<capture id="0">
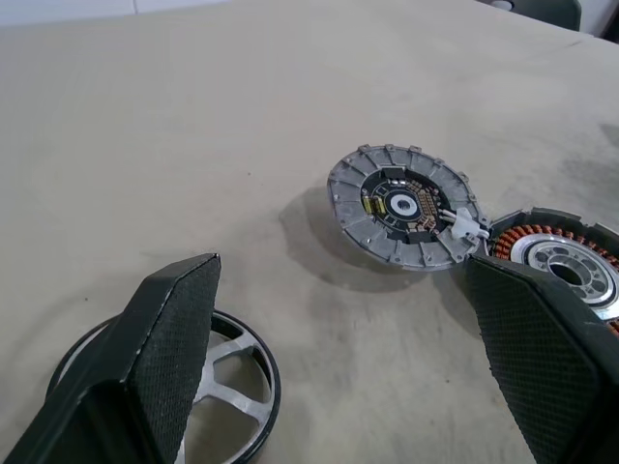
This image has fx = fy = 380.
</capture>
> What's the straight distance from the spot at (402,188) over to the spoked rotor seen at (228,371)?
129 millimetres
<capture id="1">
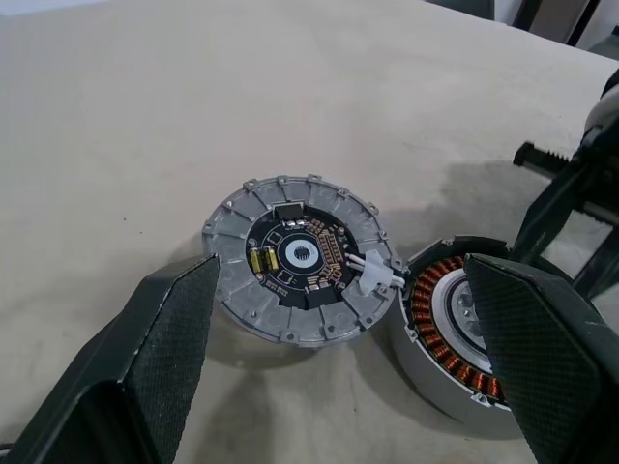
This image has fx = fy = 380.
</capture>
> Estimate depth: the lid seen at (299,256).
164 millimetres
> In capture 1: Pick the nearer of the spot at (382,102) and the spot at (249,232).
the spot at (249,232)
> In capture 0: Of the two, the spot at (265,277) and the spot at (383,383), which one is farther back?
the spot at (265,277)
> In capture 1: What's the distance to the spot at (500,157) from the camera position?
279 millimetres
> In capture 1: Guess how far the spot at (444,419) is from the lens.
149 millimetres
